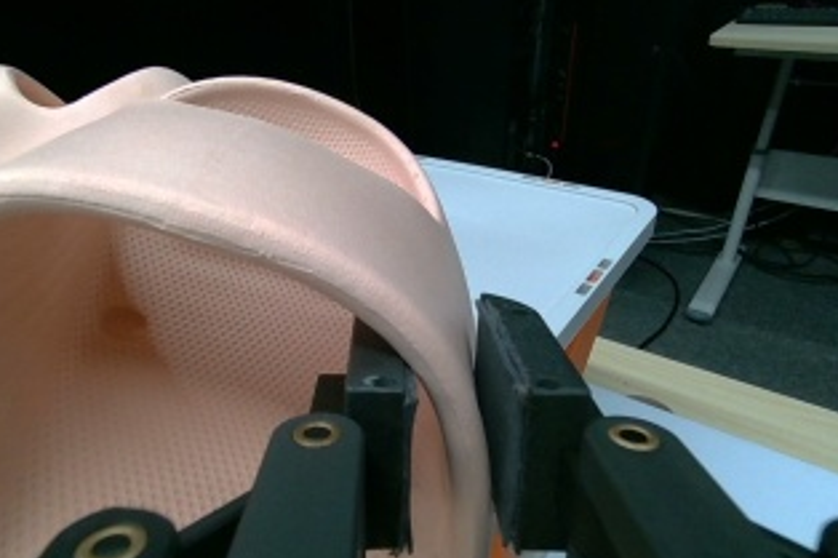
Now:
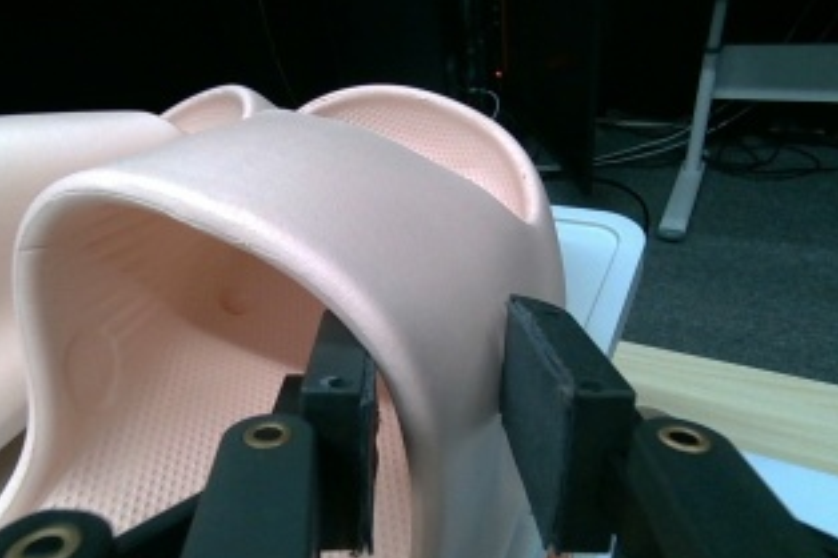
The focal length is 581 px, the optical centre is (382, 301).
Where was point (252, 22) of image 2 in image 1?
[341, 61]
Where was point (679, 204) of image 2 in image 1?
[710, 290]
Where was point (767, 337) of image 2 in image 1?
hidden
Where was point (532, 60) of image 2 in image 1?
[588, 135]
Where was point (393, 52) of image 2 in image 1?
[462, 106]
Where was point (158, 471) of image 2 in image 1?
hidden
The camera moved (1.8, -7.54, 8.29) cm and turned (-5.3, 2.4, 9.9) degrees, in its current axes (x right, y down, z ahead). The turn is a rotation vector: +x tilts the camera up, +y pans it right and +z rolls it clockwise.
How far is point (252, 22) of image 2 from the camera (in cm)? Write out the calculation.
In image 1: (341, 61)
Lens distortion: small
With the camera's turn undone = (341, 61) rotated by (5.3, -2.4, -9.9) degrees = (267, 8)
Shift in x = 267 − 252 = 15 px
Pixels from centre = 267 − 382 = -115 px
Depth = (focal length × move right − pixels from centre × move ahead) ÷ shift = (581 × 1.8 − (-115) × 8.29) ÷ 15 = (1045.8 − (-953.35)) ÷ 15 = 1999.15 ÷ 15 = 133.3 cm
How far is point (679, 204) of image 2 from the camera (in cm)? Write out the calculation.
In image 1: (710, 290)
Lens distortion: small
With the camera's turn undone = (710, 290) rotated by (5.3, -2.4, -9.9) degrees = (671, 183)
Shift in y = 183 − 204 = -21 px
Pixels from centre = 183 − 301 = -118 px
Depth = (focal length × move down − pixels from centre × move ahead) ÷ shift = (581 × (-7.54) − (-118) × 8.29) ÷ (-21) = (-4380.74 − (-978.22)) ÷ (-21) = -3402.52 ÷ (-21) = 162.0 cm
